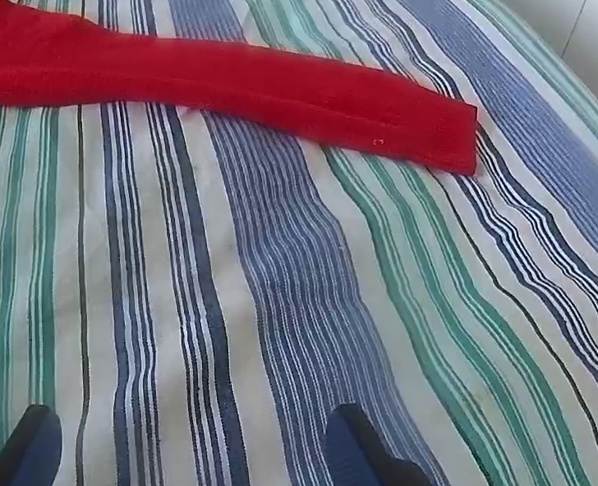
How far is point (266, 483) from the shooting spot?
166 mm

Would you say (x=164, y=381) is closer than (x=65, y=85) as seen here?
Yes

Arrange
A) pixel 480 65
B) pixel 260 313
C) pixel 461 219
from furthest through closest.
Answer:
pixel 480 65, pixel 461 219, pixel 260 313

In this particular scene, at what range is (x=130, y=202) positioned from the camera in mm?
250

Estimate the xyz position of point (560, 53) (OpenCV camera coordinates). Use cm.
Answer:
(72.8, -50.5, 117.7)

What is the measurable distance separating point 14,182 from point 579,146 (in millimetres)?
366

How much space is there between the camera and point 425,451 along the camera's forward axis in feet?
0.584

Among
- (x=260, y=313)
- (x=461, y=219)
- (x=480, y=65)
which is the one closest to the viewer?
(x=260, y=313)

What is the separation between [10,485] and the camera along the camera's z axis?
0.070 metres

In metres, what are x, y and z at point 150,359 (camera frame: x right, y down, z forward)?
(-0.059, 0.047, 0.196)

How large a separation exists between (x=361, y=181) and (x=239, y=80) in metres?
0.107

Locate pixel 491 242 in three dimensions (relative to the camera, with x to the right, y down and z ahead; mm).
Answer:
(109, -2, 271)

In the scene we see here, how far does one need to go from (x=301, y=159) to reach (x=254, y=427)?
0.162 meters

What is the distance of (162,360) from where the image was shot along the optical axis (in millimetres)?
196

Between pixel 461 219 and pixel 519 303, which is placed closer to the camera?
pixel 519 303

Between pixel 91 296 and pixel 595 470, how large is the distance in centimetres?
23.5

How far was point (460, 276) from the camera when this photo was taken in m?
0.252

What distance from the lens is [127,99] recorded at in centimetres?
30.4

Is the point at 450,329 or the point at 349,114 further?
the point at 349,114

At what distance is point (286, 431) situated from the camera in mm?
183

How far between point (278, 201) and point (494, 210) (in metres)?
0.130

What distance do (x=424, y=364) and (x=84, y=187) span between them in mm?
192

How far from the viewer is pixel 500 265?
10.19 inches
